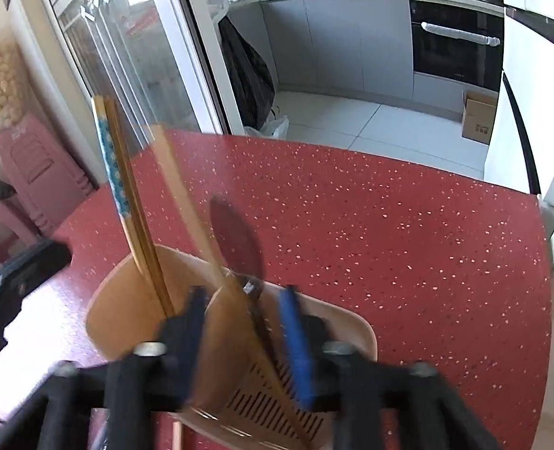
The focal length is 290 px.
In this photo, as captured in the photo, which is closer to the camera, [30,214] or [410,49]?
[30,214]

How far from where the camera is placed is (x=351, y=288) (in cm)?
27.7

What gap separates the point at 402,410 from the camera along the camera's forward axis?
65mm

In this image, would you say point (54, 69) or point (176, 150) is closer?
point (176, 150)

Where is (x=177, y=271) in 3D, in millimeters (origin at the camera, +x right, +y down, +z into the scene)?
(-61, 29, 171)

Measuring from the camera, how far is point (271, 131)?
85.8cm

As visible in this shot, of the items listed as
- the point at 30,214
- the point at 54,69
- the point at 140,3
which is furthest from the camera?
the point at 30,214

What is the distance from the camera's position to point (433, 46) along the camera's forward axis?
121.6 cm

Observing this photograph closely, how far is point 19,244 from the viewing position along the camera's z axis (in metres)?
1.09

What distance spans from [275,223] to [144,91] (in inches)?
24.02

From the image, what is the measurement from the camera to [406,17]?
3.873 ft

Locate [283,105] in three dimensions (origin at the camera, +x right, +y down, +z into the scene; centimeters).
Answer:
(6.1, -83.8, 191.4)

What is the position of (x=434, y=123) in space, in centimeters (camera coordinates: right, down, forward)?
(96.7, -59.7, 147.9)

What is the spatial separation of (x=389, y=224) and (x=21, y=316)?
54.1cm

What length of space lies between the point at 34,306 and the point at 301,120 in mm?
1689

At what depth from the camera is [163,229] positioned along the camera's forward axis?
0.38 metres

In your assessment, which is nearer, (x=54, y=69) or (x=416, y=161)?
(x=54, y=69)

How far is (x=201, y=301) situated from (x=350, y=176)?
0.34 m

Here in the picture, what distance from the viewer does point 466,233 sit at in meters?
0.29

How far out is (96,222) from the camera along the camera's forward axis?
426mm

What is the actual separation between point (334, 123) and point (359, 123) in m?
0.15

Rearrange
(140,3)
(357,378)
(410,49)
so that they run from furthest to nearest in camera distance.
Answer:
(410,49) → (140,3) → (357,378)

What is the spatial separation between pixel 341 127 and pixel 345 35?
0.62 meters
